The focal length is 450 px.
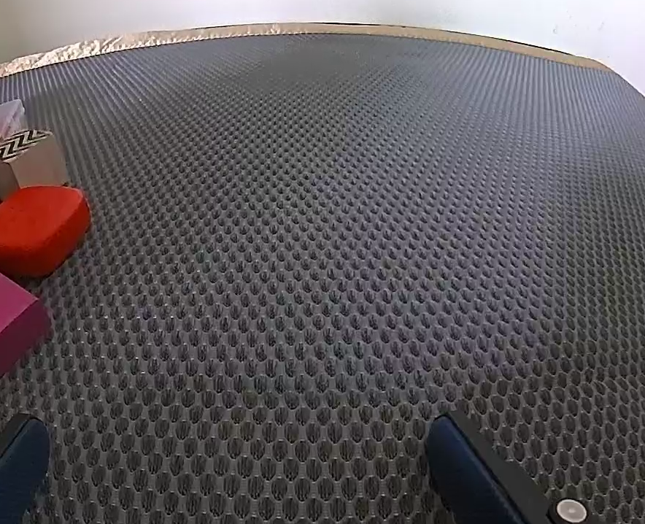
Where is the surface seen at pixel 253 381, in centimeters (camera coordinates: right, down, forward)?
(-1.9, 3.4, 12.3)

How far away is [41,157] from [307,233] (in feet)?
0.440

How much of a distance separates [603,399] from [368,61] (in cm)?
30.4

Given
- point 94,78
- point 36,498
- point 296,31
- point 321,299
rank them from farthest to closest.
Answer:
point 296,31 > point 94,78 > point 321,299 > point 36,498

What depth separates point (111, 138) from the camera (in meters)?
0.238

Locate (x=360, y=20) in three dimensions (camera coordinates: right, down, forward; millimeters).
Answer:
(57, -285, 477)

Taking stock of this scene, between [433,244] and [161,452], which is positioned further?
[433,244]

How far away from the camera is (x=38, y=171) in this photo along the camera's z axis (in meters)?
0.181

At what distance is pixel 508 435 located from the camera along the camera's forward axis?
0.370ft

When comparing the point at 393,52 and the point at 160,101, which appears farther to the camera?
the point at 393,52

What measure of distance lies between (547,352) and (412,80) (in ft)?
0.781

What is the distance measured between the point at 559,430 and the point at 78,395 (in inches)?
5.77

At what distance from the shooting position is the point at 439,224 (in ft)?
0.591

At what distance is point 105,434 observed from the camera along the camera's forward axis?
0.105m

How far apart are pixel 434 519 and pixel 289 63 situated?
32.5 centimetres

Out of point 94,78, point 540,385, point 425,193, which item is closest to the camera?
point 540,385

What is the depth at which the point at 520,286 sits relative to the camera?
15.6cm

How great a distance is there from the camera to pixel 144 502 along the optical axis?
0.093 m

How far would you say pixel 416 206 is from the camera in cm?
18.8

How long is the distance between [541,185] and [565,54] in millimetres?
392

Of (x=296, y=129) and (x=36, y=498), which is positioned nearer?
(x=36, y=498)

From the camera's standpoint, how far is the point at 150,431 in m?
0.107

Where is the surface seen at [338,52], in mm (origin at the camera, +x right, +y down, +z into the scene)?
(20, -179, 356)
